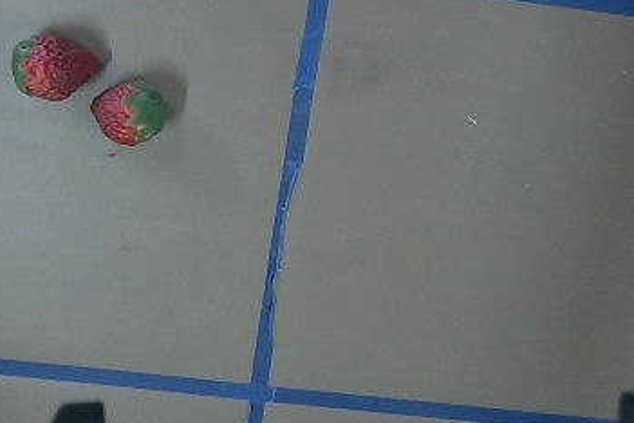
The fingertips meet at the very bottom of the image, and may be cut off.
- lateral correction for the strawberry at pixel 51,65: left
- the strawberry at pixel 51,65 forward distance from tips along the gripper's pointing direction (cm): 23.1
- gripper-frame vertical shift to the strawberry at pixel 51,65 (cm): 5.6 up
